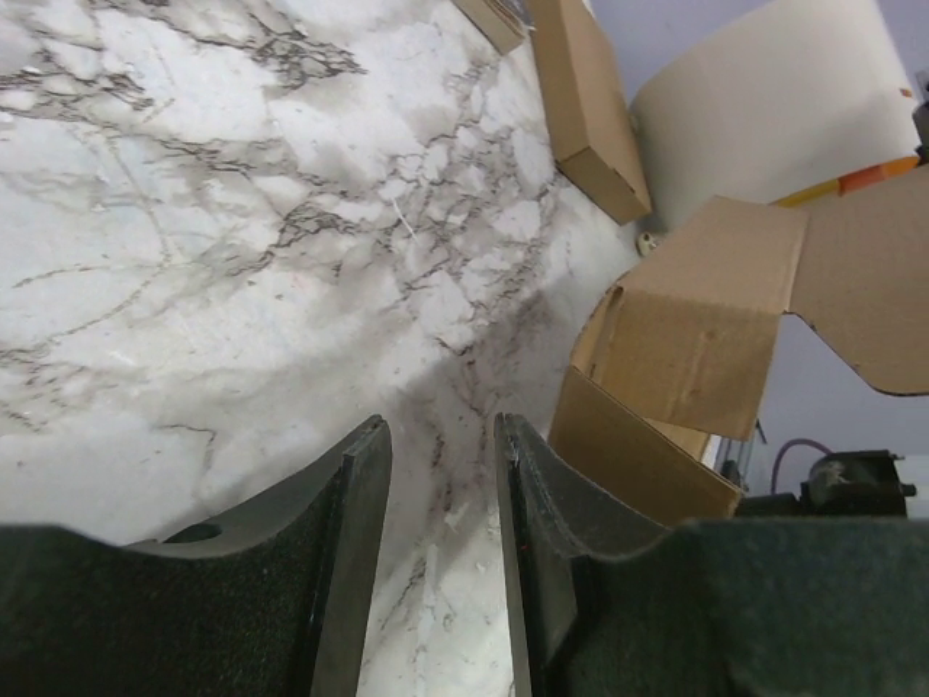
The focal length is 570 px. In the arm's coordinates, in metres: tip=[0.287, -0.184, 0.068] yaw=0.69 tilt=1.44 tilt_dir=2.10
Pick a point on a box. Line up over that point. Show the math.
Box: pixel (672, 352)
Going straight down, the gripper lands at: (302, 469)
Offset right in the picture ~ 0.050 m
Offset up in the picture ~ 0.026 m
Picture right, in the arm's axes = (cos(yaw), sin(yaw)) = (cos(0.69), sin(0.69)) = (0.771, 0.637)
Picture up, in the arm's axes = (-sin(yaw), cos(yaw)) = (-0.637, 0.771)
Move = offset right * picture right + offset up * picture up = 0.050 * (0.771, 0.637) + 0.026 * (-0.637, 0.771) = (0.022, 0.052) m
Target = tip + move = (0.287, -0.184) + (0.022, 0.052) = (0.309, -0.132) m
Distance to move = sqrt(0.022**2 + 0.052**2) = 0.056 m
Already lined up (within 0.02 m)? 0.056 >= 0.02, so no
